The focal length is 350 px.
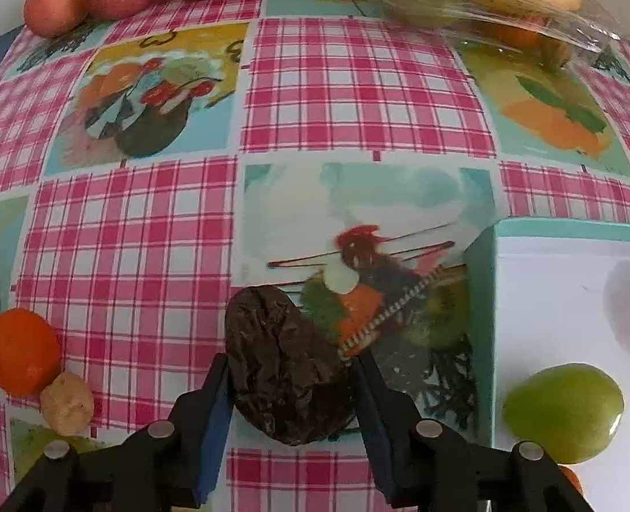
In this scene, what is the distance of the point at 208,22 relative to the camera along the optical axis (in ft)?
0.65

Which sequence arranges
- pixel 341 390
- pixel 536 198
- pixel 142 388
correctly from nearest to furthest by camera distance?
pixel 341 390, pixel 142 388, pixel 536 198

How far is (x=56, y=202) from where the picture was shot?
15.1 cm

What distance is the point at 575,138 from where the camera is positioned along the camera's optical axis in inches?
6.32

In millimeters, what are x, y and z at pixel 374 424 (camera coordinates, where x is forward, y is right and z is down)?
(80, 16, 42)

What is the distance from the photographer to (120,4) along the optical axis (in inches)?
7.62

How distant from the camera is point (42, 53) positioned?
0.20m

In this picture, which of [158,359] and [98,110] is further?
[98,110]

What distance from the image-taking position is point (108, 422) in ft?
0.39

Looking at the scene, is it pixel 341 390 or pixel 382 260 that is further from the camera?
pixel 382 260

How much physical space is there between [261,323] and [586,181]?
184mm

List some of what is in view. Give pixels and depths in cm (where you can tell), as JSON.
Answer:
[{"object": "checked tablecloth", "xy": [131, 245], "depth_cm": 14.4}, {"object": "large green grape", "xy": [563, 413], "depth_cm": 9.0}, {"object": "dark wrinkled date", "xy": [285, 367], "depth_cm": 9.5}, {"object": "walnut", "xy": [66, 403], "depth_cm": 10.3}, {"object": "clear plastic pack", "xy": [493, 16]}]

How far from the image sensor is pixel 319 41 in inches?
7.25

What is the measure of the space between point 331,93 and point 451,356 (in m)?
0.14

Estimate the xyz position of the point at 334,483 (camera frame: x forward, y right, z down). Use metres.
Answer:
(0.113, 0.009, 0.086)

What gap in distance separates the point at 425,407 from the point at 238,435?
73mm

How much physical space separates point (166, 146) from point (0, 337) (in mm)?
120

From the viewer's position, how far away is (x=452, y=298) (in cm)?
13.7
